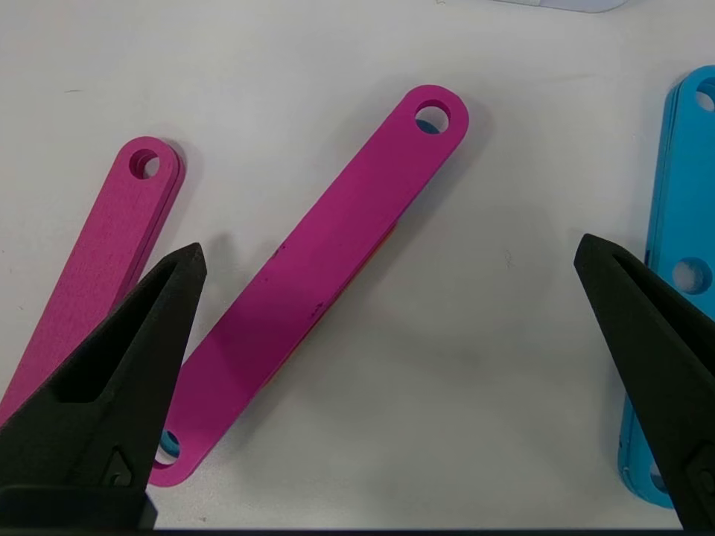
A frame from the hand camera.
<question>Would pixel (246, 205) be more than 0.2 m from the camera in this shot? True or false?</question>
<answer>false</answer>
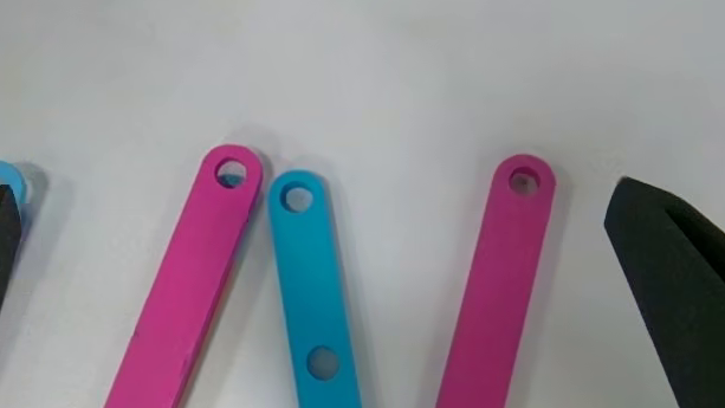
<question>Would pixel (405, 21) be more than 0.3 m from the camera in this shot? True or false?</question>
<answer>false</answer>
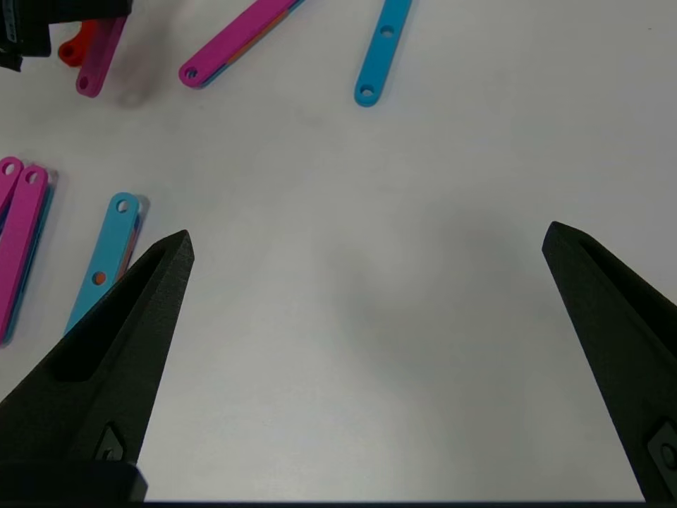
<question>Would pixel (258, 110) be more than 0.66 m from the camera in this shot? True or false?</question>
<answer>false</answer>
